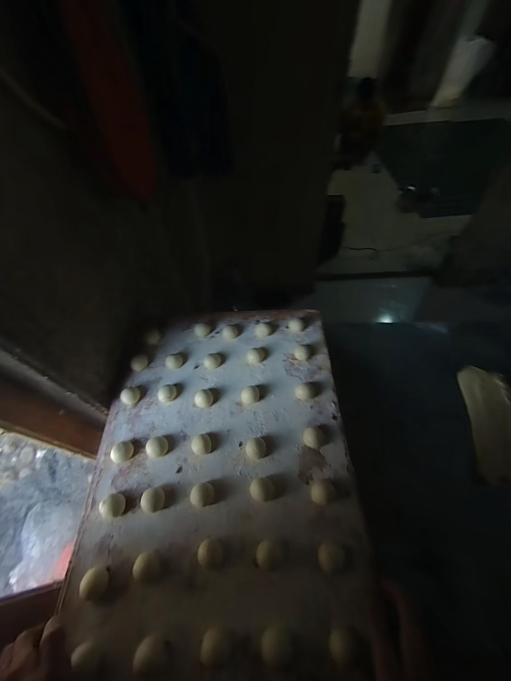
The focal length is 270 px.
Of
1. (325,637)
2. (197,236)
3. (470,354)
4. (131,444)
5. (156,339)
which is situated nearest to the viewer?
(325,637)

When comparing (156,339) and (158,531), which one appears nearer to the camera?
(158,531)

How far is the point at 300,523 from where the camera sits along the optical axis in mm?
413

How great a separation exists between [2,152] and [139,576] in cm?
57.2

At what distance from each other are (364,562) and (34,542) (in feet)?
5.019

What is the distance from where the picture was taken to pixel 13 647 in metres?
0.312

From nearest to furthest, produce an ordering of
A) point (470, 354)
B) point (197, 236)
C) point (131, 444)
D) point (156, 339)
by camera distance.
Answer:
point (131, 444) → point (156, 339) → point (470, 354) → point (197, 236)

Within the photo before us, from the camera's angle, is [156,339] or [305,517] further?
[156,339]

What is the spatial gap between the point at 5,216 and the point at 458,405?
2.921 feet

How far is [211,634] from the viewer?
1.118 feet

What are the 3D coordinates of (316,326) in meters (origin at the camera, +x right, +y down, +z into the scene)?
(0.138, -0.032, 0.611)

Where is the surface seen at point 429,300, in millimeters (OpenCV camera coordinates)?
(1208, -281, 1893)

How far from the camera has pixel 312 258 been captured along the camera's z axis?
4.925 feet

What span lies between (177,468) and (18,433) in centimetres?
26.0

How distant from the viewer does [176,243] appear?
1.218 meters

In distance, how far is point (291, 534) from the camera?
40.5cm

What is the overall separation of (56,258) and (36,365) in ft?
0.561

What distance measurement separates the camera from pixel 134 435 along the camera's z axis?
0.488 m

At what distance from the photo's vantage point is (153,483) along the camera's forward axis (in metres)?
0.443

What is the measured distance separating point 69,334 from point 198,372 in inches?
9.12

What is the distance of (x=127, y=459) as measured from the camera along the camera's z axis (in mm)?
459

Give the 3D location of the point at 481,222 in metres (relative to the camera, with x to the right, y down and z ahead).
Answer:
(1.356, -0.710, 1.636)

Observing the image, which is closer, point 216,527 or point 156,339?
point 216,527
